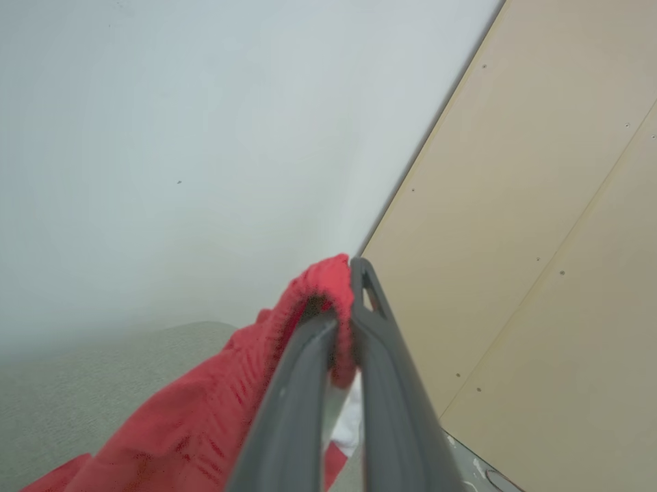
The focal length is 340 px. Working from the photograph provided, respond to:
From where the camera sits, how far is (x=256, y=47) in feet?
1.93

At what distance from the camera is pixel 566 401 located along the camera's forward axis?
77.4 cm

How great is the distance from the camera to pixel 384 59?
34.49 inches

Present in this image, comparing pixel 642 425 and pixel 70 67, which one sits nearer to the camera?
pixel 70 67

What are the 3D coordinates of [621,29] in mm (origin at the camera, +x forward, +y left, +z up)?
(717, -665, 497)

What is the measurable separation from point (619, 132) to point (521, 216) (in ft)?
0.91

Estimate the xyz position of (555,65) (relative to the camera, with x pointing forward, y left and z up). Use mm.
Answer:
(793, -555, 445)

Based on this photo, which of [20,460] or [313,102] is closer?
[20,460]

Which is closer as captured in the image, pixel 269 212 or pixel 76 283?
pixel 76 283

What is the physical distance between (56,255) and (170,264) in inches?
7.94

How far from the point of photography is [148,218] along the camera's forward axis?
58.0cm

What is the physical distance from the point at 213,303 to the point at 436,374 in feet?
2.10

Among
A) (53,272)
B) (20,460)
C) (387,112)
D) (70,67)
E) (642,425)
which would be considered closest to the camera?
(20,460)

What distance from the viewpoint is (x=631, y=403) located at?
2.324ft

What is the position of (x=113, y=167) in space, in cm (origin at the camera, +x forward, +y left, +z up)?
(49.3, 31.3, 11.5)

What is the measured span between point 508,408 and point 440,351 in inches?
8.82

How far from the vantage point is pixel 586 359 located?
0.76 metres

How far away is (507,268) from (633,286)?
0.883 ft

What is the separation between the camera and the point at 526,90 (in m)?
0.82

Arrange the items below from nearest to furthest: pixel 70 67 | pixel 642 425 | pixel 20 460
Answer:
pixel 20 460 < pixel 70 67 < pixel 642 425

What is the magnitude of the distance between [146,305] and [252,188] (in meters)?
0.32

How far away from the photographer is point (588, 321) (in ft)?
2.47

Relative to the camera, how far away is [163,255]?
2.092 feet
